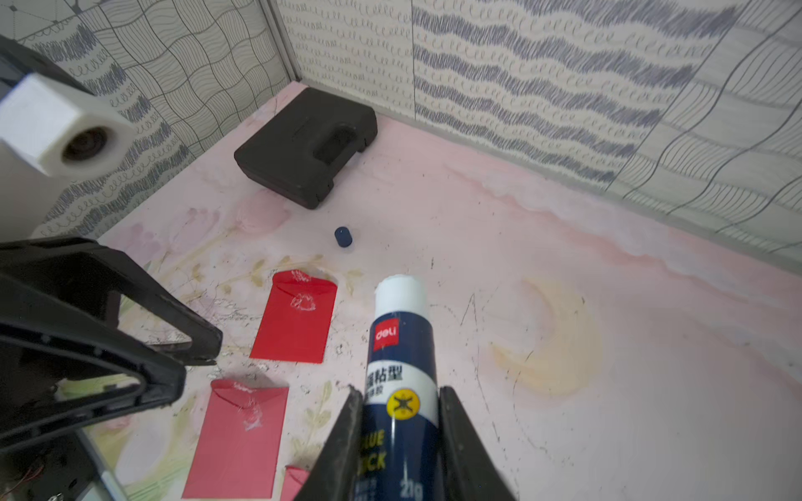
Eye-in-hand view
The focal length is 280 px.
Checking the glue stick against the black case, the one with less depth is the glue stick.
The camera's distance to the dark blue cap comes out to 46.8 cm.
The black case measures 23.3 cm across.
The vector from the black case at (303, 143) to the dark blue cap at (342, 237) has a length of 19.6 cm.
